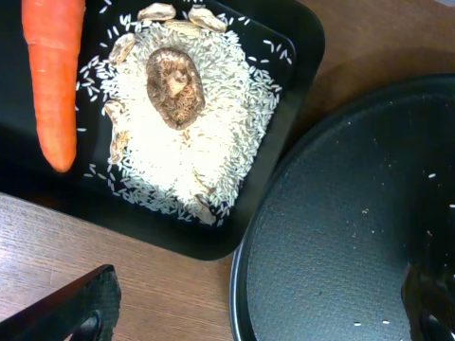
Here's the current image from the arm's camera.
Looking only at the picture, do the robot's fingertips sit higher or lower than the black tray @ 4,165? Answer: lower
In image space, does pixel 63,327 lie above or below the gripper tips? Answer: below
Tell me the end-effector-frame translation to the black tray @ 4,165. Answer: left: 18.7 centimeters, then down: 2.1 centimeters, then forward: 12.9 centimeters
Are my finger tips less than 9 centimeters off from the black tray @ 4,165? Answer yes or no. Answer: no
